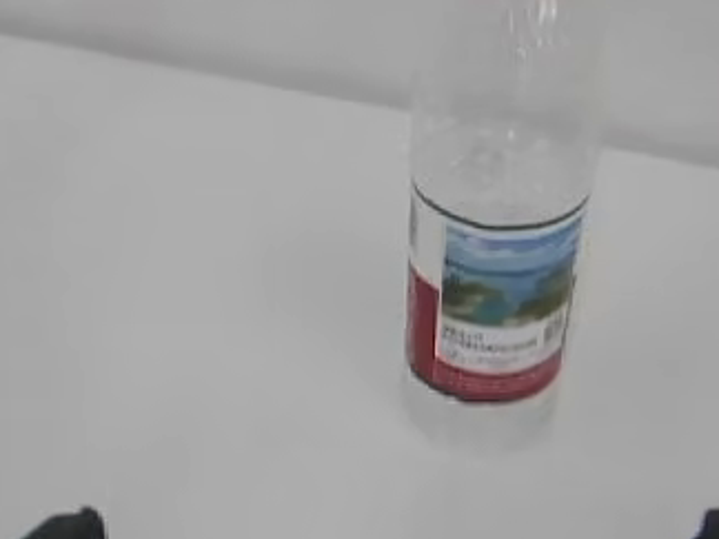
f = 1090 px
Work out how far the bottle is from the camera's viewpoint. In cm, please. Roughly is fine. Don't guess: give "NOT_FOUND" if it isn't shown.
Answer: 36 centimetres.
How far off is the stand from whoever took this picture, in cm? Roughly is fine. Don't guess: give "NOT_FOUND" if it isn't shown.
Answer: NOT_FOUND
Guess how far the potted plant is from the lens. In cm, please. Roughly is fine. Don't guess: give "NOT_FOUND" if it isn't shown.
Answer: NOT_FOUND
